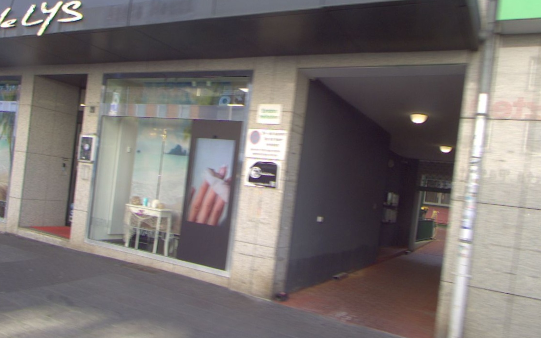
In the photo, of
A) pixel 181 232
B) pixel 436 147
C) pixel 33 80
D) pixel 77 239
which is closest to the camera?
pixel 181 232

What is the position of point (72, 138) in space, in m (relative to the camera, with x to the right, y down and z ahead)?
(-4.15, -0.63, 9.66)

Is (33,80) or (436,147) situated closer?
(33,80)

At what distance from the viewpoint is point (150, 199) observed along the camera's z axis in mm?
7977

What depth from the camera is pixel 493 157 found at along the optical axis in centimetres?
525

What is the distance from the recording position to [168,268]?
695 cm

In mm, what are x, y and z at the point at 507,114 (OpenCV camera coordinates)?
(2458, -538, 5248)

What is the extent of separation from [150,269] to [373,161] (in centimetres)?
540

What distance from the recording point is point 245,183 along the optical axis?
6526mm

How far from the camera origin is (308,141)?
22.8 feet

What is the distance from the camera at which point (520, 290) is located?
16.5ft

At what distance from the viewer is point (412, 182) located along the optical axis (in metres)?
16.1

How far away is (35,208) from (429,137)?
8571mm

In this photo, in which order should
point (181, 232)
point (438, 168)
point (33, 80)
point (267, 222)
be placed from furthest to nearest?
1. point (438, 168)
2. point (33, 80)
3. point (181, 232)
4. point (267, 222)

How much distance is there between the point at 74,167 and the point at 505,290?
8.11 metres

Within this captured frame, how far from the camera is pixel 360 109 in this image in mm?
8764

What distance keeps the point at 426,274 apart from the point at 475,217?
621cm

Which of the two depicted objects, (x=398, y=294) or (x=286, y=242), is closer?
(x=286, y=242)

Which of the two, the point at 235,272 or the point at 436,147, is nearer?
the point at 235,272

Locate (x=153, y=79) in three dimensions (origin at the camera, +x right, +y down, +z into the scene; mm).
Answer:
(-2032, -1483, 8160)

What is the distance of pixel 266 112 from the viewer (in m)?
6.46

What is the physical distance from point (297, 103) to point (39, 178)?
5.62m

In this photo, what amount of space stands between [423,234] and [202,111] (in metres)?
15.1
